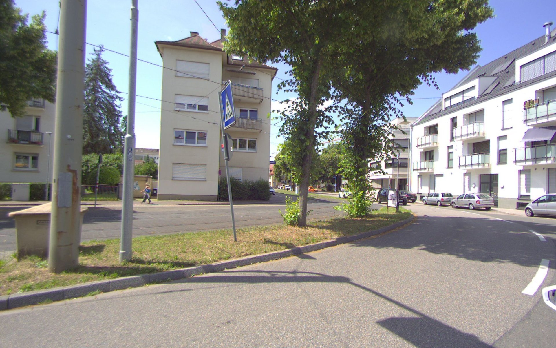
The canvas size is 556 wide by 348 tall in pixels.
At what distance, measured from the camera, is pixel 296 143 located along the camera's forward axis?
28.2 ft

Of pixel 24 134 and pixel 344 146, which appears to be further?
pixel 24 134

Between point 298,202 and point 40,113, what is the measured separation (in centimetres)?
2516

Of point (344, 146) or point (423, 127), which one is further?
point (423, 127)

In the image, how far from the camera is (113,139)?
139ft

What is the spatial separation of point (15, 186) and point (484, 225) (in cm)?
2687

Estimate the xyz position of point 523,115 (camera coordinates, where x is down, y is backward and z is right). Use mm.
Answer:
(-4715, -23033, 19674)

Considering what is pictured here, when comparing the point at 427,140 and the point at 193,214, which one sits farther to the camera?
the point at 427,140

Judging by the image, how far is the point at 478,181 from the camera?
28.9m

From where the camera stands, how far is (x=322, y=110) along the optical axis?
913cm

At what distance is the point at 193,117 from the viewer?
26000 millimetres

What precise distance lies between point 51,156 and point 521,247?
379 inches

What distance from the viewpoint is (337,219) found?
11.2 m

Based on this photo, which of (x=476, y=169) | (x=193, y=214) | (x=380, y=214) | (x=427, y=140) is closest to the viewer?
(x=380, y=214)

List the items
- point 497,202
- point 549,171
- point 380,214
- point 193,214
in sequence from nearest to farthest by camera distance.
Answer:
point 380,214 → point 193,214 → point 549,171 → point 497,202

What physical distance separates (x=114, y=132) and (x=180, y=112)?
21373mm

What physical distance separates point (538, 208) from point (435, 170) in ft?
54.1

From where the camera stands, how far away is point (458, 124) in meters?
31.6

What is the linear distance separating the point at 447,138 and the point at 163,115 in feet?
102

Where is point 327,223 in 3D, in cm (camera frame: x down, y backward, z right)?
(152, -953, 159)

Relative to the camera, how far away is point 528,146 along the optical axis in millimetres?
22382

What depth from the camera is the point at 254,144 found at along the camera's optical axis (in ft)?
98.7

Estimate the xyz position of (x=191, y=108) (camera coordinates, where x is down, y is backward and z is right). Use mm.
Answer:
(-5926, -26142, -8102)
